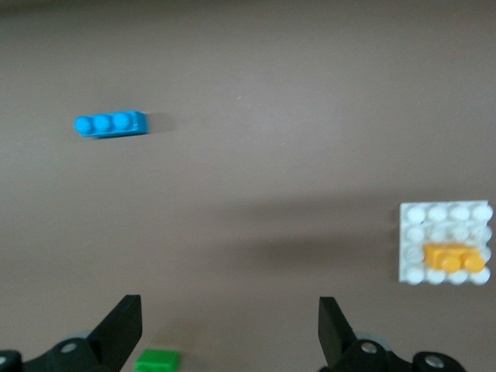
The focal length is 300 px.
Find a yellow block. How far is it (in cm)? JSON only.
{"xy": [450, 257], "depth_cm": 42.8}
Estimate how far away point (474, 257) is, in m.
0.42
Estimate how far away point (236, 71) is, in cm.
47.4
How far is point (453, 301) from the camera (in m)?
0.48
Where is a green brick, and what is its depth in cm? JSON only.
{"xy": [152, 360], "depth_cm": 52.2}
